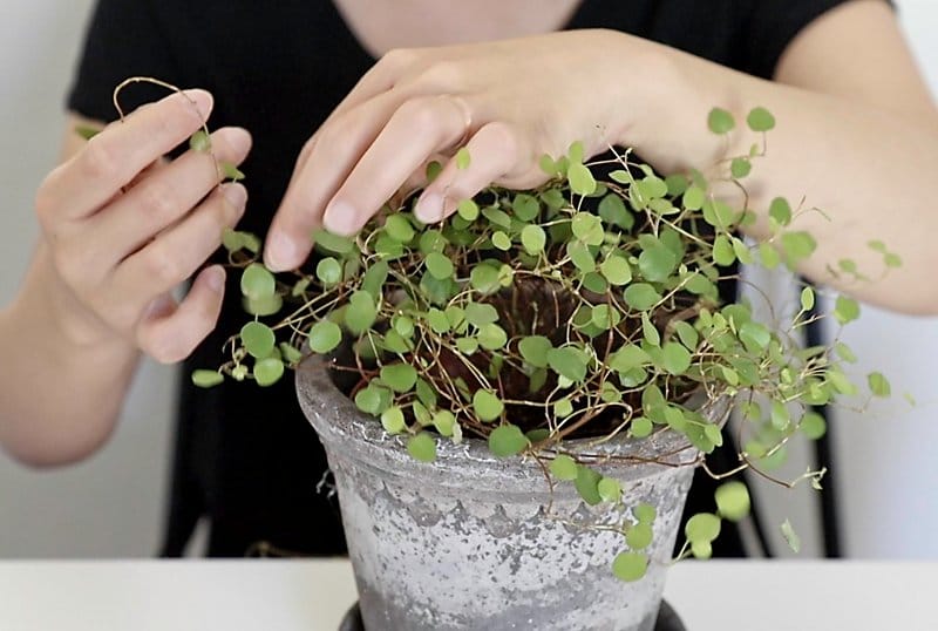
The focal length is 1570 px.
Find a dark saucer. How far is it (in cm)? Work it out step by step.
Location: (660, 624)
Edges: (339, 624), (679, 619)
Size in pixels = √((679 − 339)² + (624 − 619)²) = 340 px
Actual size ≈ 15.1 cm
Depth = focal length × actual size ÷ size in pixels = 1570 × 15.1 ÷ 340 = 69.7 cm
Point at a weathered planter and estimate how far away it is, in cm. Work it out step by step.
Location: (487, 527)
Edges: (339, 495), (666, 565)
Size in pixels = √((666 − 339)² + (565 − 495)²) = 334 px
Actual size ≈ 12.9 cm
Depth = focal length × actual size ÷ size in pixels = 1570 × 12.9 ÷ 334 = 60.6 cm
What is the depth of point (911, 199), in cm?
86.3
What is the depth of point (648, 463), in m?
0.583
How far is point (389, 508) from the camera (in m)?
0.608
